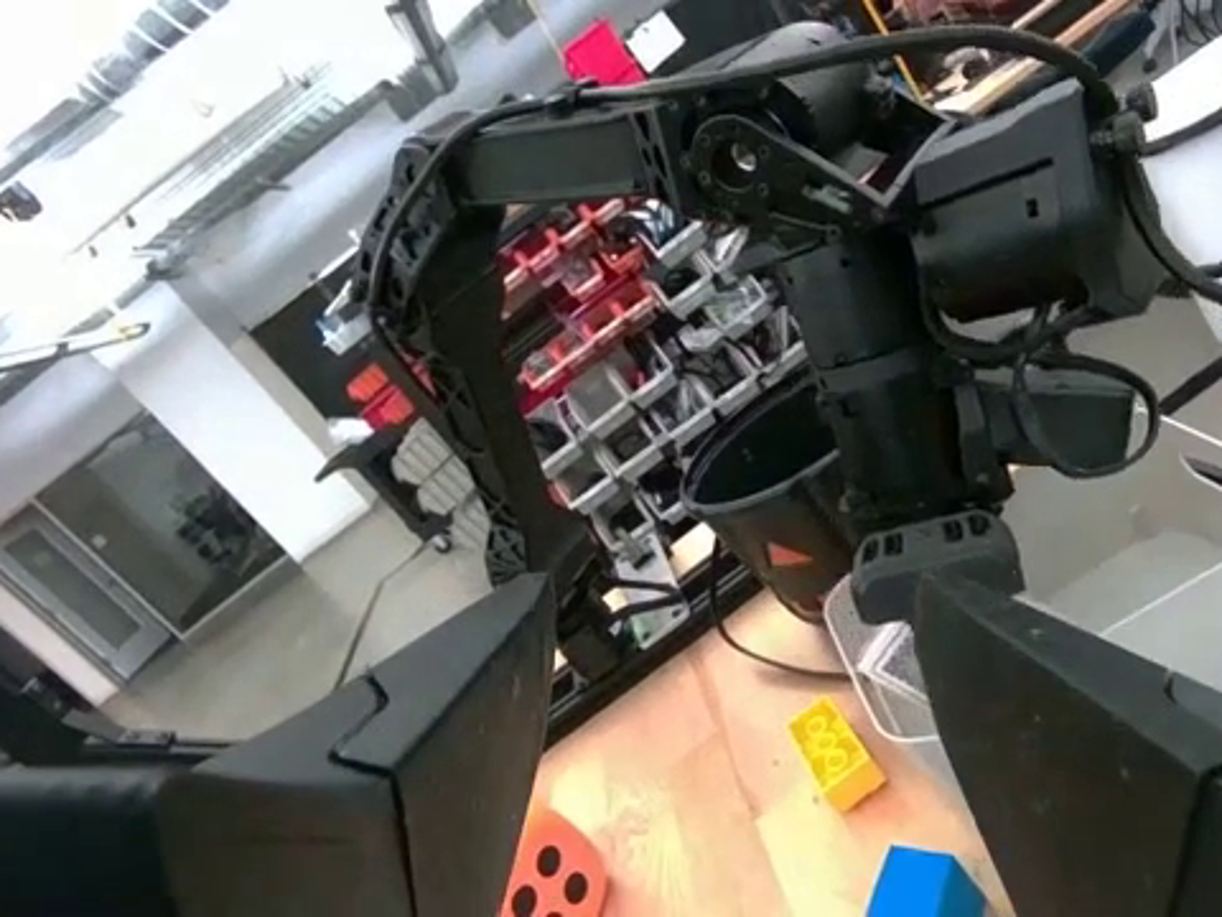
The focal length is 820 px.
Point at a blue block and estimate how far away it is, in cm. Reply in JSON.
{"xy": [922, 882], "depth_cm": 34.0}
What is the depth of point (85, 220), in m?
3.980
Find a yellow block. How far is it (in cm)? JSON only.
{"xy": [849, 778], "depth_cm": 42.8}
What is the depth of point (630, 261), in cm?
218.6
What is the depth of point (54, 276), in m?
4.096
